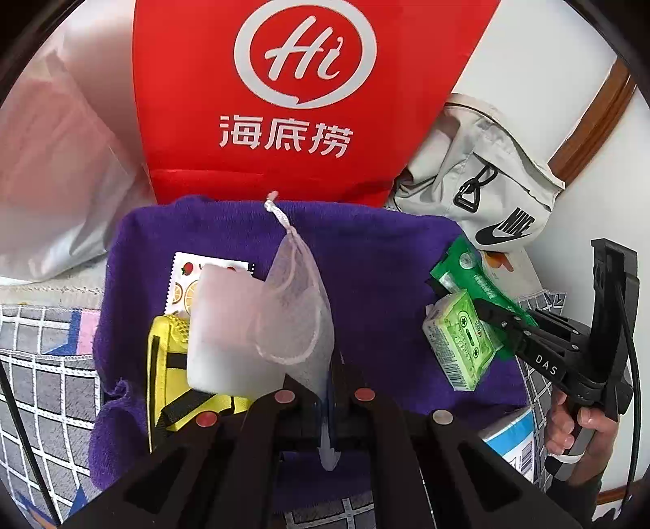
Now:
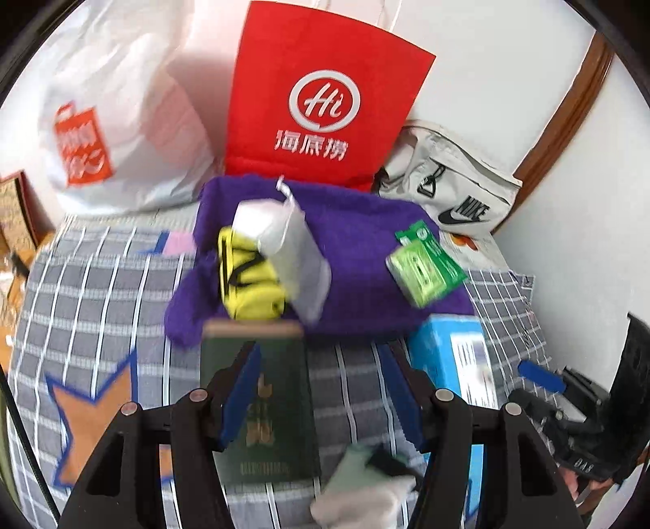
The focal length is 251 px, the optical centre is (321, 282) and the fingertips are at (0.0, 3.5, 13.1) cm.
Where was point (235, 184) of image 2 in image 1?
[163, 216]
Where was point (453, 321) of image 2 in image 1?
[507, 431]
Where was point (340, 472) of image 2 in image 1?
out of view
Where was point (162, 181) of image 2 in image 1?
[54, 238]
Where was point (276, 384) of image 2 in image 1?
out of view
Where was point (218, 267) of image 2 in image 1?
[143, 400]
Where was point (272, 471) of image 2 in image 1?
out of view
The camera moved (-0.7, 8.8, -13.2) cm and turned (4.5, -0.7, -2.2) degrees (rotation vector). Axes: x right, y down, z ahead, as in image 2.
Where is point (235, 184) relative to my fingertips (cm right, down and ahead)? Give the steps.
Same point in image 1: (163, 216)
Lens distortion: too large to triangulate
Estimated depth ≈ 29.3 cm
Right of the camera ≈ -11.2 cm
Down from the camera ≈ -12.8 cm
From the fingertips = (right, down, depth) - fingertips = (-11.2, -12.8, 29.3) - (0.0, 3.5, 13.1) = (-11.2, -16.3, 16.2) cm
Would the fingertips close on that exact spot? no
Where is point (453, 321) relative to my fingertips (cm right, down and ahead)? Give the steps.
Same point in image 1: (507, 431)
Lens distortion: too large to triangulate
Estimated depth ≈ 24.3 cm
Right of the camera ≈ 14.3 cm
Down from the camera ≈ 4.2 cm
From the fingertips = (right, down, depth) - fingertips = (14.3, 4.2, 24.3) - (0.0, 3.5, 13.1) = (14.3, 0.7, 11.2) cm
Would the fingertips close on that exact spot? no
